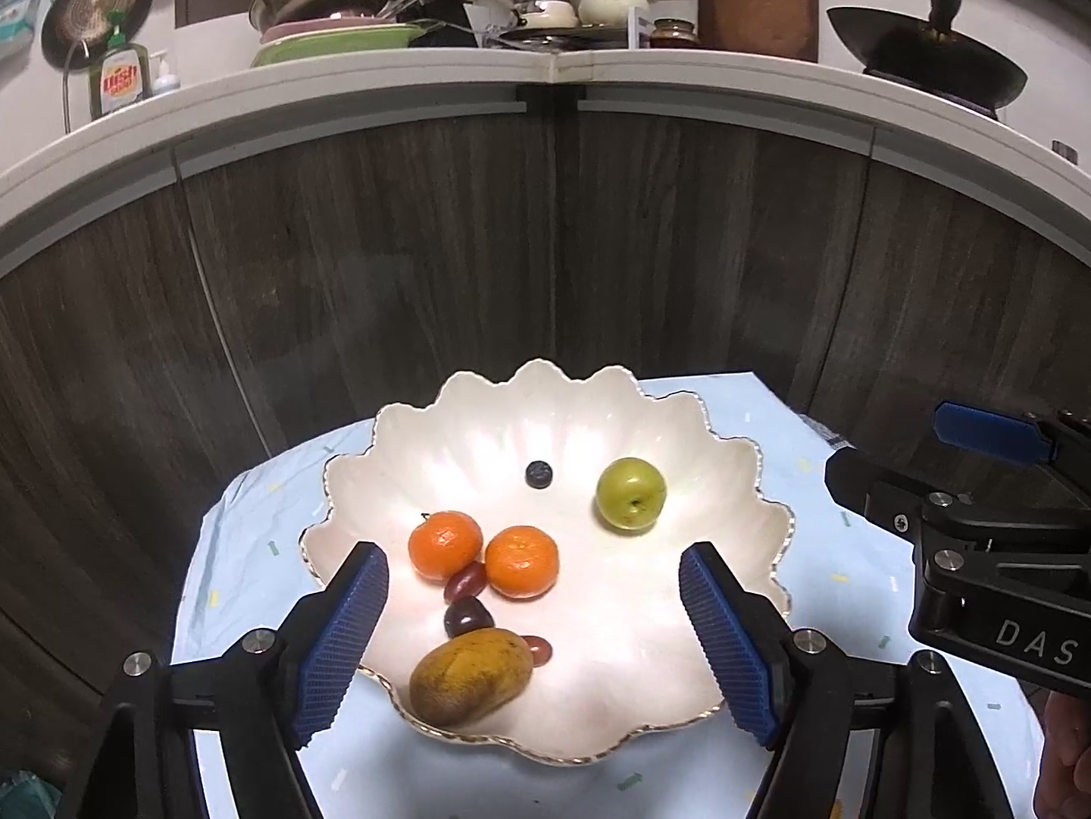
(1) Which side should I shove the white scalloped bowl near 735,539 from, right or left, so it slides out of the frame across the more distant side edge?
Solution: Right
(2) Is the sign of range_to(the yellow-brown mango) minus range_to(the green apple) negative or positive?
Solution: Negative
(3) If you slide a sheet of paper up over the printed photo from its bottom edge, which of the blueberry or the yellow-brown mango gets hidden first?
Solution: The yellow-brown mango
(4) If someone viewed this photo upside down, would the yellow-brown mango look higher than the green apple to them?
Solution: Yes
